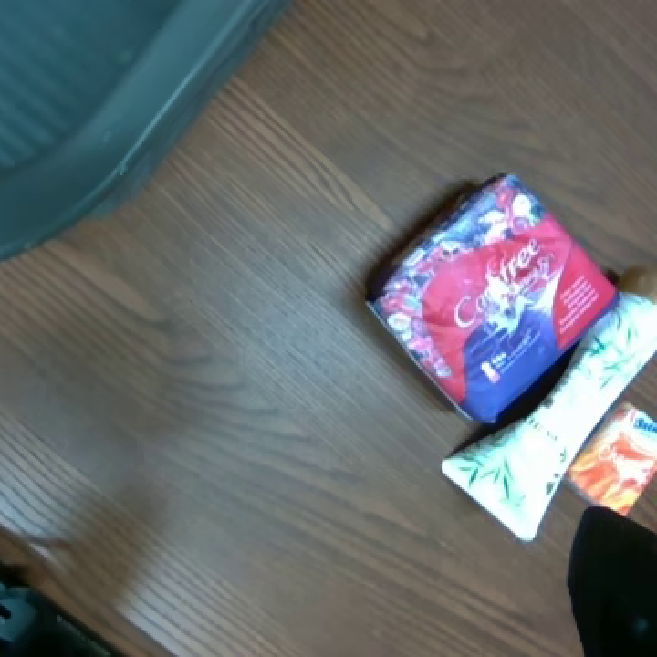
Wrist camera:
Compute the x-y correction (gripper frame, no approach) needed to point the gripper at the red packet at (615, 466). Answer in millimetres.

Move the gripper 264 millimetres right and 204 millimetres down.

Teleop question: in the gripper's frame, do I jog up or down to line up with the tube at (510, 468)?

To aim directly at the tube at (510, 468), the end effector must shift, in its own frame, down.

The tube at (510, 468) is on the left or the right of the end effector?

The answer is right.

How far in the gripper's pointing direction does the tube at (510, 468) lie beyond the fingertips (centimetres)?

25.1 centimetres forward.

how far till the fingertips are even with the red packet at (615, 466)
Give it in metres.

0.269 metres more.

